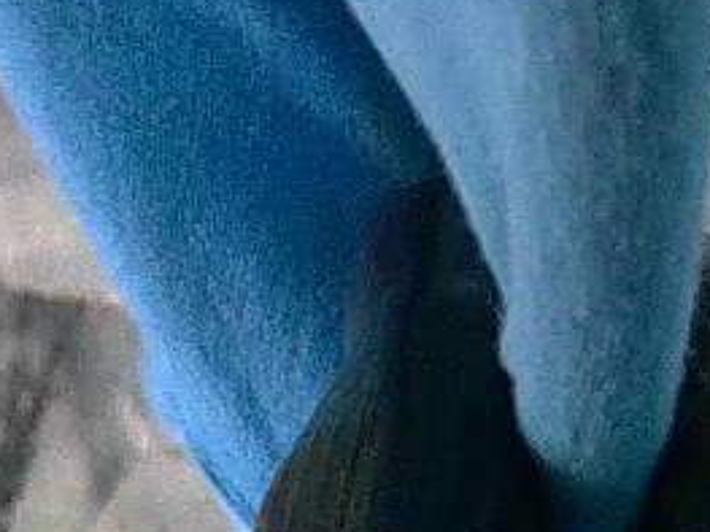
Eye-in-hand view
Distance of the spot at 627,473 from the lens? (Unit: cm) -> Depth: 6.3 centimetres.
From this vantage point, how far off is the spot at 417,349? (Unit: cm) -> 6.5 centimetres or so.
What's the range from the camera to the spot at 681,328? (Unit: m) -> Roughly 0.060 metres from the viewpoint.
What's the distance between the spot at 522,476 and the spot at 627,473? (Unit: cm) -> Looks like 0.7 centimetres.
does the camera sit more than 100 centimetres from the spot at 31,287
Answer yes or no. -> No
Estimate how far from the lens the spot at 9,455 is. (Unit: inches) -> Depth: 26.7 inches.
